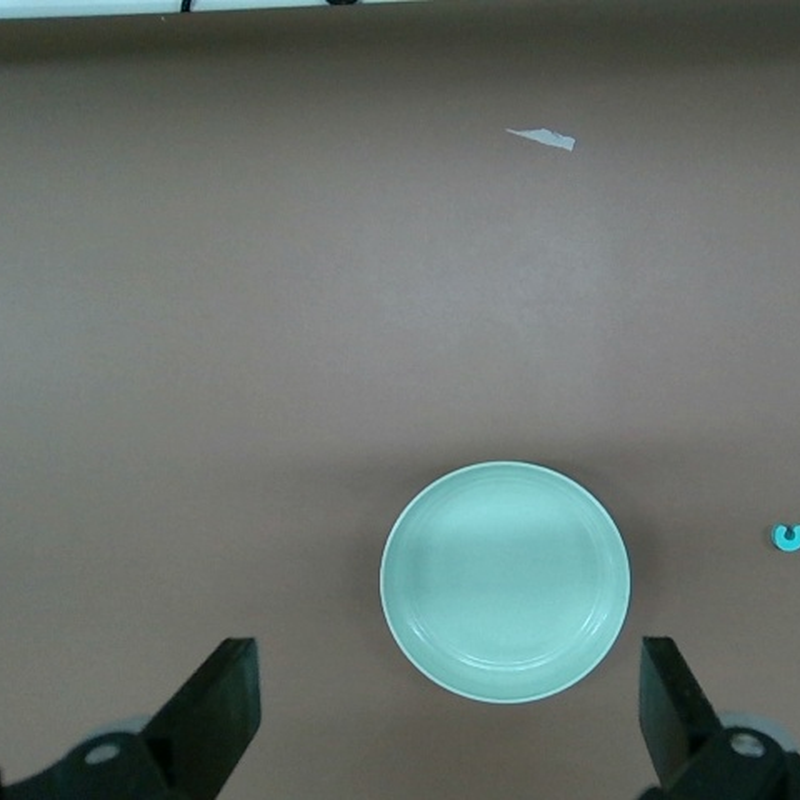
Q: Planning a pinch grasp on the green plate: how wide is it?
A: 196 millimeters
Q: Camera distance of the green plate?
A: 528 millimeters
